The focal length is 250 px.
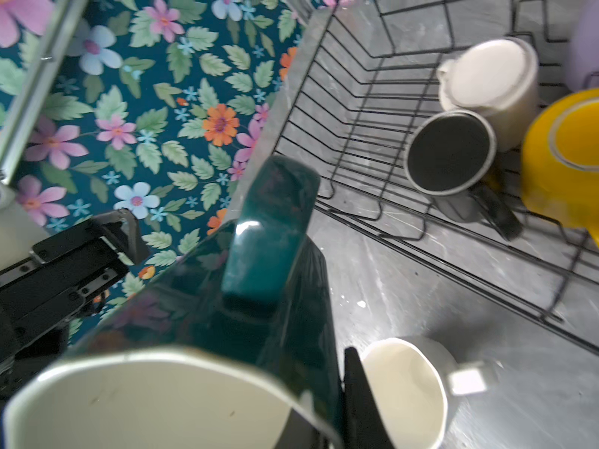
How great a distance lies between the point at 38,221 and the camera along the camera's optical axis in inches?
23.47

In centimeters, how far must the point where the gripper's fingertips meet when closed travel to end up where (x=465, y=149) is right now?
20.4

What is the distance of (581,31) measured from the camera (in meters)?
0.188

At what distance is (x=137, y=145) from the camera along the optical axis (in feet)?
2.094

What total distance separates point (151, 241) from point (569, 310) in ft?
2.721

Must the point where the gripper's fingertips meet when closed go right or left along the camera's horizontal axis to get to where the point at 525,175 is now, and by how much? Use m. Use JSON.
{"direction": "right", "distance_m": 0.179}

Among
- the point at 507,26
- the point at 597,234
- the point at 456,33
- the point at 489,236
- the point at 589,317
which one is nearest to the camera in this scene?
the point at 597,234

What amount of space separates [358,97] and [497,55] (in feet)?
0.913

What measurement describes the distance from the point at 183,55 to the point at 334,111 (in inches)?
15.26

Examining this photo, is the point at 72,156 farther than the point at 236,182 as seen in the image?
No

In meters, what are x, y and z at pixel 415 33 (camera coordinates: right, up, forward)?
(0.206, 0.316, 0.412)

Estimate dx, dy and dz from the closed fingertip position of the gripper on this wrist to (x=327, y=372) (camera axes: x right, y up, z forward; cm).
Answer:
(-0.4, 1.2, -2.9)

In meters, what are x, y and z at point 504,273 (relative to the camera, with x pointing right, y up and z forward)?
(0.231, -0.052, 0.257)

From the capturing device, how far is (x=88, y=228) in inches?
11.93

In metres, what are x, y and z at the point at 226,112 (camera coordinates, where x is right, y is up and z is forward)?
(-0.193, 0.289, 0.715)

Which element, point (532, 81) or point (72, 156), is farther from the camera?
point (72, 156)

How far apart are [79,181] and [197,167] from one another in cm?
23.4

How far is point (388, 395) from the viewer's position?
10.17 inches

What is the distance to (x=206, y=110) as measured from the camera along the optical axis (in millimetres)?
687

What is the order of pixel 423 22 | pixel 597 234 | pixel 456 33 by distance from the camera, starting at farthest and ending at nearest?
1. pixel 423 22
2. pixel 456 33
3. pixel 597 234

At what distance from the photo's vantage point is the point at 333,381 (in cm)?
6.6

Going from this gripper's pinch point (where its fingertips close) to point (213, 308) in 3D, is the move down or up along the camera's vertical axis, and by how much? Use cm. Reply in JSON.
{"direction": "up", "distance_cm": 2.8}

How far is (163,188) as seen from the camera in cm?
70.2

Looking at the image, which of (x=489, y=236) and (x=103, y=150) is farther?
(x=103, y=150)

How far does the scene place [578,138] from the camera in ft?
0.488

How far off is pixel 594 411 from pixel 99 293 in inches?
19.21

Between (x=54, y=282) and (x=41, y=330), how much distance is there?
0.134 ft
